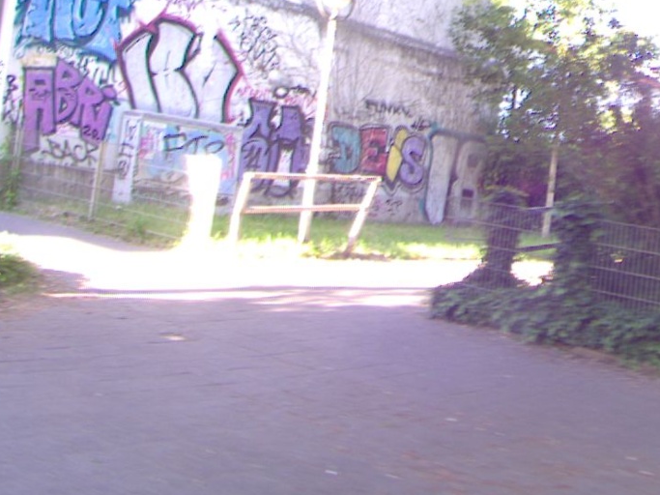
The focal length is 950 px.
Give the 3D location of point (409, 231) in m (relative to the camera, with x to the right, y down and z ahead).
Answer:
(1.63, -0.30, 19.70)

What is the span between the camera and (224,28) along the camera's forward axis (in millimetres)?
18072

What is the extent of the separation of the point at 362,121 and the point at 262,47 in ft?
9.60

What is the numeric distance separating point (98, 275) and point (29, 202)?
18.2 ft

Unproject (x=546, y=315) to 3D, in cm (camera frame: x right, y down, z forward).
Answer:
(194, 61, 853)

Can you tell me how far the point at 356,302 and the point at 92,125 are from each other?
8095 millimetres

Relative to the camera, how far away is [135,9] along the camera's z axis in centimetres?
1686

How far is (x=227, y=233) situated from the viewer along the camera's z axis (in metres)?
13.7

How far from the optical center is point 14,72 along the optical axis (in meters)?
15.8

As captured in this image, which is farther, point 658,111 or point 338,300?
point 338,300

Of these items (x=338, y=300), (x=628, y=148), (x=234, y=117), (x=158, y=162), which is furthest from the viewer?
(x=234, y=117)

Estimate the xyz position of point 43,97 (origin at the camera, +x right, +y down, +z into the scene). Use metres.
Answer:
(-4.26, -2.28, 16.15)

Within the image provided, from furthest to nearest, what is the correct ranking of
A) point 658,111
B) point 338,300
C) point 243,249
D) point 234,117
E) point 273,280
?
1. point 234,117
2. point 243,249
3. point 273,280
4. point 338,300
5. point 658,111

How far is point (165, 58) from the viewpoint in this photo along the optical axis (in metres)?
17.4

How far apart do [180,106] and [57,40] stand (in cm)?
238

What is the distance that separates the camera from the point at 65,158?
1654 centimetres

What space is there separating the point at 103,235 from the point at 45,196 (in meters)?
3.10

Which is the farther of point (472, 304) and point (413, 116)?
point (413, 116)

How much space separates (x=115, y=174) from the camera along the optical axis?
17.1 m

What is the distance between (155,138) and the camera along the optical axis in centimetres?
1688

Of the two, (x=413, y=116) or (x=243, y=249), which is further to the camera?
(x=413, y=116)

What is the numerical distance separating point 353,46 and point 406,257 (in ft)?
23.1

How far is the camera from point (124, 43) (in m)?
16.9
